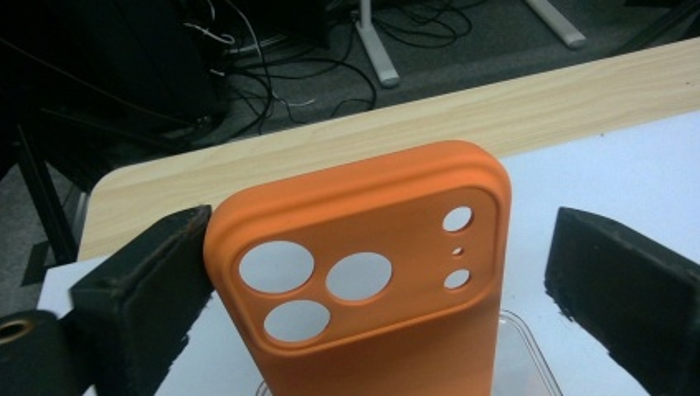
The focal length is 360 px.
Input: If you stretched a string from the spot at pixel (x=581, y=119) straight to the orange phone case at (x=370, y=279), how long would it be? Round it. Say it as you would aloud.
Output: twenty-four centimetres
Input: Length of the straight line joining the spot at pixel (x=679, y=213) and the spot at pixel (x=425, y=180)? Round it. Say it as you would aloud.
Output: twenty-five centimetres
Input: What's the straight distance from the spot at pixel (x=674, y=309) over to the spot at pixel (x=132, y=131)? Round it. Say it as you would aloud.
Output: one hundred twenty-five centimetres
